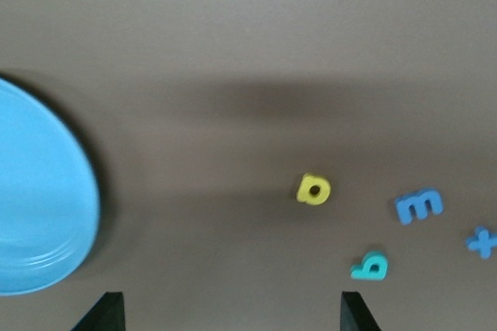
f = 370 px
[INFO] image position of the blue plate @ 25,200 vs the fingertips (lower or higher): higher
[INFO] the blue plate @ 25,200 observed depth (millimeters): 308
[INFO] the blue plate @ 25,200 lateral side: left
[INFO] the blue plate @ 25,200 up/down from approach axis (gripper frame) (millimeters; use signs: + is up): +17
